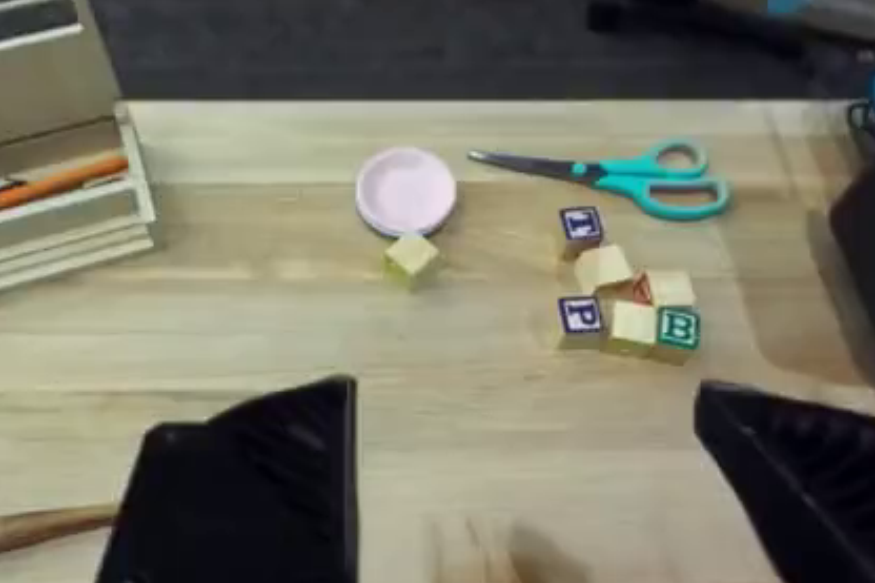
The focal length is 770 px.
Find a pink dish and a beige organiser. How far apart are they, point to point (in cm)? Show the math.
Pink dish: at (402, 184), depth ≈ 63.1 cm
Beige organiser: at (1, 110), depth ≈ 58.4 cm
Gap across the image ≈ 31.3 cm
Depth gap = 63.1 − 58.4 = 4.7 cm
Distance = √(gap across the image² + depth gap²) = √(31.3² + 4.7²) = 31.7 cm
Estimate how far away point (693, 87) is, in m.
1.861
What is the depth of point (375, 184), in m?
0.629
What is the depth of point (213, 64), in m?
1.907
